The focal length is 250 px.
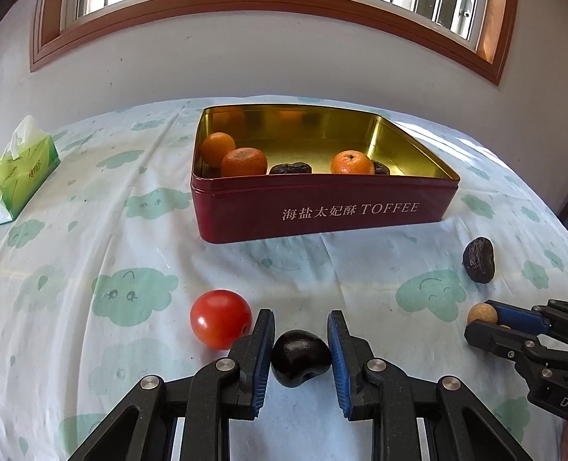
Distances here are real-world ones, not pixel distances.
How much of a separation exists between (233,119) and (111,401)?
29.7 centimetres

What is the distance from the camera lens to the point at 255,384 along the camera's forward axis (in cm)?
7.1

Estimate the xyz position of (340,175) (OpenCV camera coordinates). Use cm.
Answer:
(3.7, -3.7, 16.0)

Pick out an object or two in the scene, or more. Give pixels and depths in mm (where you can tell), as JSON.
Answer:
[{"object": "green tissue box", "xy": [16, 171]}, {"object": "dark plum-like fruit", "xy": [300, 357], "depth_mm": 97}, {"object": "dark wrinkled fruit", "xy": [478, 259], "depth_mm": 156}, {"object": "red tomato", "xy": [221, 319], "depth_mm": 109}, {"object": "red TOFFEE tin", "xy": [323, 212], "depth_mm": 179}, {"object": "cloud-print tablecloth", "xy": [135, 294], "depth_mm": 137}]

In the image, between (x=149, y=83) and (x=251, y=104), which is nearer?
(x=251, y=104)

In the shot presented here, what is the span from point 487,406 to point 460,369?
36mm

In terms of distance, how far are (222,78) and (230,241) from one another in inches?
22.01

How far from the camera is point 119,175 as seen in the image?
0.782 ft

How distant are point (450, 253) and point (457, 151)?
1.230 ft

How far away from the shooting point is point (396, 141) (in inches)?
11.29

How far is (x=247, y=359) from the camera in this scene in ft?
0.26

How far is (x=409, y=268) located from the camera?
0.17m

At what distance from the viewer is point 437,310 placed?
146 millimetres

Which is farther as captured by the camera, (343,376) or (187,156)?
(187,156)

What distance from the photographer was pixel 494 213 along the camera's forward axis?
25.9cm

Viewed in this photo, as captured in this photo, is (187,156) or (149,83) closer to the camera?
(187,156)

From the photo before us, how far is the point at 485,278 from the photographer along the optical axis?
0.15m

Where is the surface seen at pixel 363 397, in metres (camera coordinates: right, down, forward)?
(0.024, 0.052, 0.063)
